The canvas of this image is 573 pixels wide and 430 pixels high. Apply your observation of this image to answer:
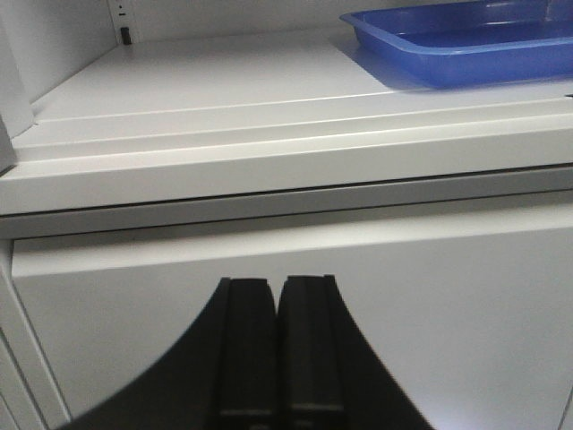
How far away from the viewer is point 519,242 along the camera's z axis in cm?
30.5

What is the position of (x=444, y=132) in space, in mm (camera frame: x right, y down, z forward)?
(104, -40, 279)

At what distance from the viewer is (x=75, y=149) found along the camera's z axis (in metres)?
0.290

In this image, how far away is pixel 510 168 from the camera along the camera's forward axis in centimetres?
28.6

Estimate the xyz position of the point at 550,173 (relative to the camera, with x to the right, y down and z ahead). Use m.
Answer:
(0.175, -0.014, 0.287)

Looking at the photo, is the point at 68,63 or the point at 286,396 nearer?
the point at 286,396

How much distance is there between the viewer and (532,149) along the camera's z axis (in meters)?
0.278

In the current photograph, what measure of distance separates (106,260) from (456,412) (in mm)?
316

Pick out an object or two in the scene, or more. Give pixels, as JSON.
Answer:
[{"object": "tray", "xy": [466, 41]}]

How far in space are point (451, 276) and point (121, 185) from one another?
23.2 centimetres

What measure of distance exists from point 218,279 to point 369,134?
0.463 feet

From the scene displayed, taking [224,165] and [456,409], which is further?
[456,409]

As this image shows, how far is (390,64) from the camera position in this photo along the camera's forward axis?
1.377ft

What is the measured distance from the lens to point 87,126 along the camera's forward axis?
1.058 ft

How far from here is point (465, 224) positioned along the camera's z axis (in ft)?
0.994

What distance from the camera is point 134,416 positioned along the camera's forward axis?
6.5cm

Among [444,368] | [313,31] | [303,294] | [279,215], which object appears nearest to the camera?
[303,294]

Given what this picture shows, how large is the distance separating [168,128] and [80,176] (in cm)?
6.6
